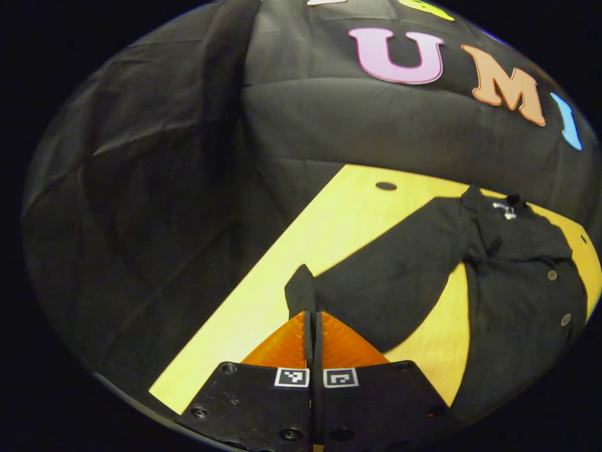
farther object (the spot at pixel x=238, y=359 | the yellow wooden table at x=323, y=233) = yellow wooden table at x=323, y=233
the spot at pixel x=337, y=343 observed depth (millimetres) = 89
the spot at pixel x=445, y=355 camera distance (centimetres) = 11.3
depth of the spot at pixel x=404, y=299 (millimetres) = 185
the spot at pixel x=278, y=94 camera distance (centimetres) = 56.7
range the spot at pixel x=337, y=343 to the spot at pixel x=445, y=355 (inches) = 5.5
